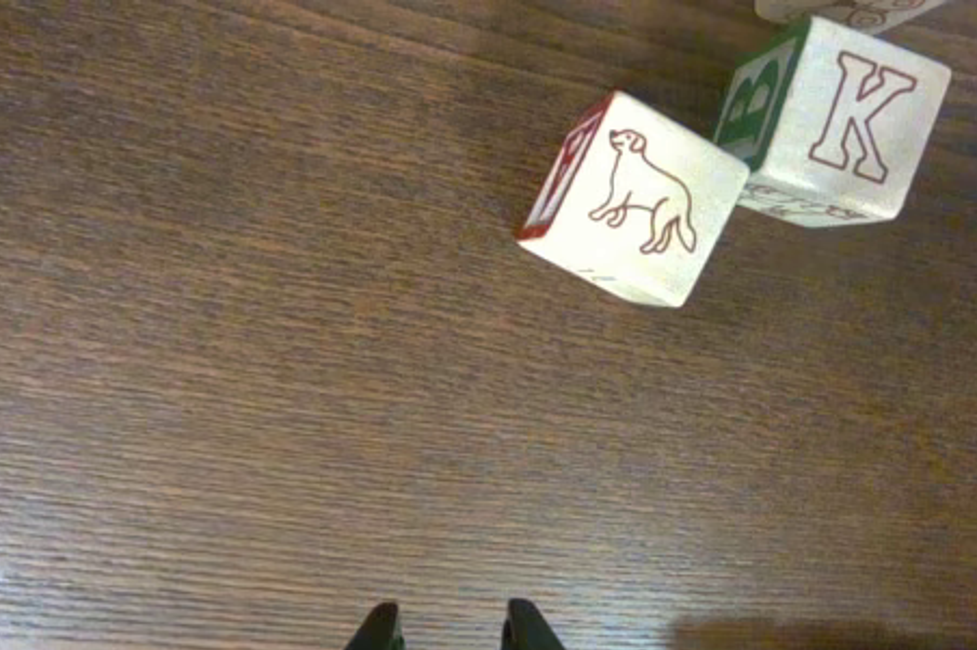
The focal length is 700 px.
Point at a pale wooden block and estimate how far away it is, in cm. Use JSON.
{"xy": [835, 98], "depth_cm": 13.0}
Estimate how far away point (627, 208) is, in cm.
12.9
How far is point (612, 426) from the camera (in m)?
0.168
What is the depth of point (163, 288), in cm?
15.1
